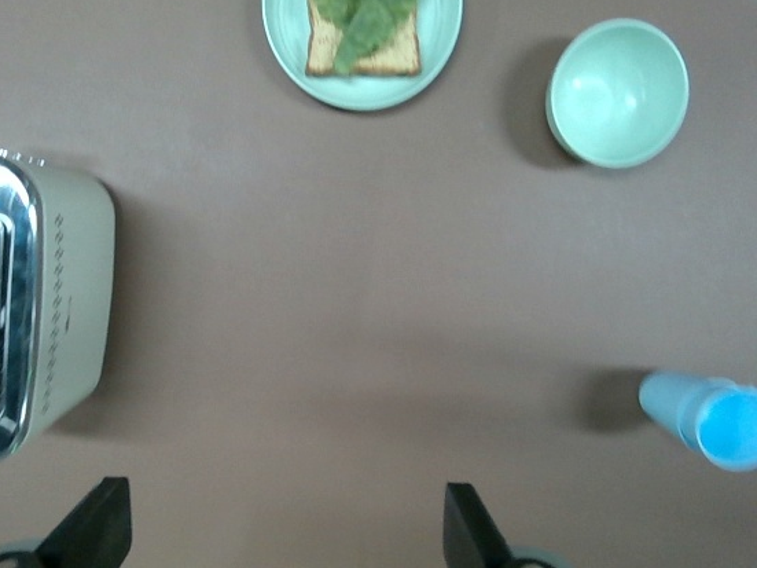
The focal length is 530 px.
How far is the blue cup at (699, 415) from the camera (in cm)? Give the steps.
True span ≈ 7.5 cm
Edges: (695, 449), (704, 377)
Apparent span = sqrt((704 - 695)^2 + (449 - 377)^2) = 73 px
Distance from the camera = focal length * true span / apparent span = 530 * 7.5 / 73 = 54.5 cm
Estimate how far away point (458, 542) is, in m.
0.136
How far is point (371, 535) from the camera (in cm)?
63.1
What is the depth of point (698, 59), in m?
0.564
